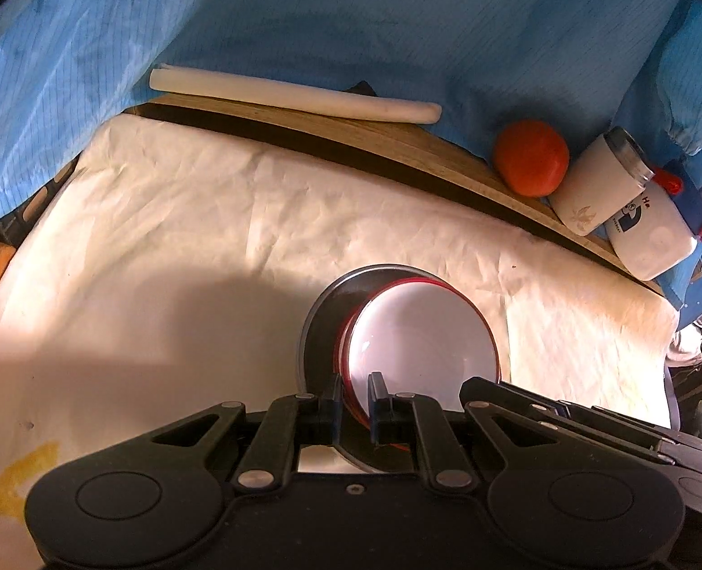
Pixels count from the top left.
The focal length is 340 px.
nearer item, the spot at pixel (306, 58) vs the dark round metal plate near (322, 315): dark round metal plate near (322, 315)
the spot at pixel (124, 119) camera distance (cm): 21.9
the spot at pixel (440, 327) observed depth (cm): 16.9
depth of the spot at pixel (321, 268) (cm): 25.2
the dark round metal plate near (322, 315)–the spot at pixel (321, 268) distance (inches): 3.3
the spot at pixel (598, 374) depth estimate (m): 0.293
